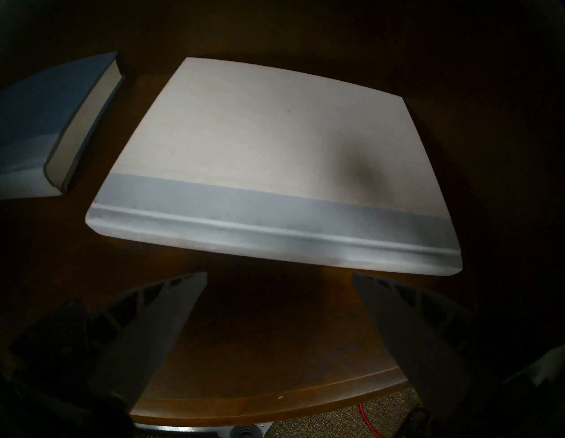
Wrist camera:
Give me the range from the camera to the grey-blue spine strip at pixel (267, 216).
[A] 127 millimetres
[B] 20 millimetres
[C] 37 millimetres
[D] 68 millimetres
[A]
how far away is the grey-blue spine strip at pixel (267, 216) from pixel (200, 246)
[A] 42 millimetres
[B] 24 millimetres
[A]
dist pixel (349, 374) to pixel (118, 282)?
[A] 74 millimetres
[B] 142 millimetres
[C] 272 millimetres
[B]
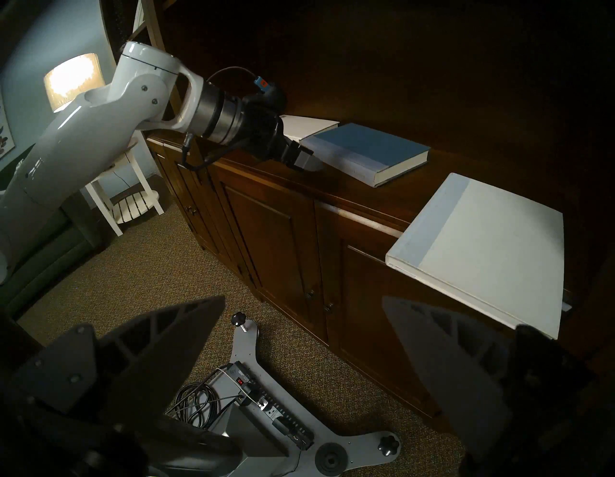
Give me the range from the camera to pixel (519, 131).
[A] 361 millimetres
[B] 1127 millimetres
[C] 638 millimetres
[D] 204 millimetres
[A]
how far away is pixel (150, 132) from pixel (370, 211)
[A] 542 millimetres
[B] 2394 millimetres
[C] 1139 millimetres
[C]
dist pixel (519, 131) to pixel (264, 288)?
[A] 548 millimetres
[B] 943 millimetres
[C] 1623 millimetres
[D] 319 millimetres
[B]
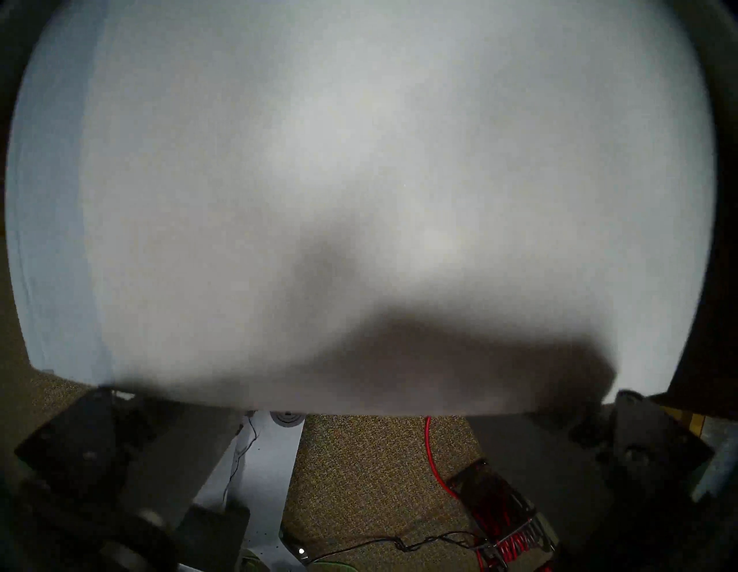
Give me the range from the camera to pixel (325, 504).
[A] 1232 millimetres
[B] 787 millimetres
[B]
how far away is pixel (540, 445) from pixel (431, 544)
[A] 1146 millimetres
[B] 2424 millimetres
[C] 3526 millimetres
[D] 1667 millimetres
[A]
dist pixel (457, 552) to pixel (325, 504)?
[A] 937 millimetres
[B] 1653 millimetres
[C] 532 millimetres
[C]
